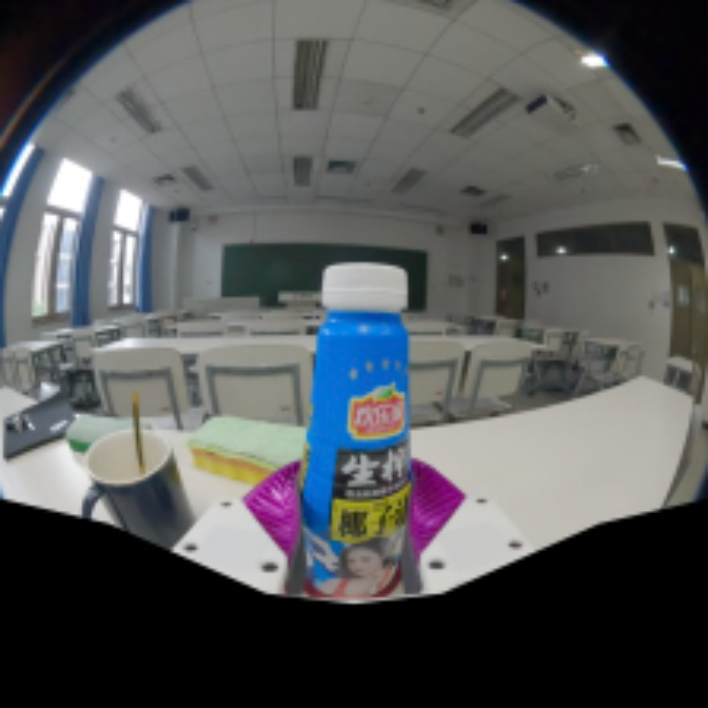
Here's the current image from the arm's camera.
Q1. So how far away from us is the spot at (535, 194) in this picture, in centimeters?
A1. about 336.4 centimeters

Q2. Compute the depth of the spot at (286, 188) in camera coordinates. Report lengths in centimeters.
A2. about 429.6 centimeters

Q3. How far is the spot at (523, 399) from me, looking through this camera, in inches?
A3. about 108.4 inches

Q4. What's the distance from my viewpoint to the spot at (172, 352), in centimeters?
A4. about 84.3 centimeters

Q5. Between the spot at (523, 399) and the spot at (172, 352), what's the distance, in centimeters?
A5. about 328.7 centimeters

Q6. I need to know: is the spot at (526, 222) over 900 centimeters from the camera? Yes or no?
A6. no

